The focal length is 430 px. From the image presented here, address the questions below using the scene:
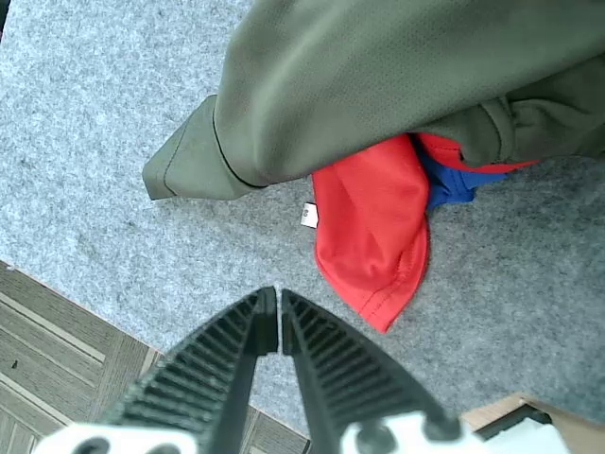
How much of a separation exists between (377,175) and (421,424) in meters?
0.150

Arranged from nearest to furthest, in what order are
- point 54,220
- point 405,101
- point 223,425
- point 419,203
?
point 223,425 → point 405,101 → point 419,203 → point 54,220

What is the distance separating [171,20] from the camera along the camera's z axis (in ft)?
0.933

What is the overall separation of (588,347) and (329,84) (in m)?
0.192

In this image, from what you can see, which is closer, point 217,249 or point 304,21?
point 304,21

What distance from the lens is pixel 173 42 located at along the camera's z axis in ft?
0.935

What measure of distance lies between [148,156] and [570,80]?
24.7 cm

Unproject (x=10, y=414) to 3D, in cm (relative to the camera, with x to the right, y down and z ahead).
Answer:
(-81.4, 52.6, 119.3)

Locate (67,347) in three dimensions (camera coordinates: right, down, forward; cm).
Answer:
(-60.5, 31.1, 111.4)

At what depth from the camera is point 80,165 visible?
31.4cm

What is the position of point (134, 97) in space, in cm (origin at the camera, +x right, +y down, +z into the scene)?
(-11.5, -9.0, 29.7)

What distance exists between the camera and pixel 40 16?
0.317 m

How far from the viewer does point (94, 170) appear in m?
0.311

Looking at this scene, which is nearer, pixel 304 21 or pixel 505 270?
pixel 304 21

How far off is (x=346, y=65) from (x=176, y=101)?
0.553 feet

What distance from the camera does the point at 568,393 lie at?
22.8 cm

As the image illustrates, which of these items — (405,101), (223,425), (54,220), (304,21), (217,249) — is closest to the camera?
(223,425)

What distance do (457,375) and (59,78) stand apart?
338 millimetres

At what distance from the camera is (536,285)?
229 mm

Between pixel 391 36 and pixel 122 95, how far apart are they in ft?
0.726

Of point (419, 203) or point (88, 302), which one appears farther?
point (88, 302)

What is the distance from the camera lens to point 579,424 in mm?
228

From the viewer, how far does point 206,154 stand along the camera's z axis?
0.244 meters
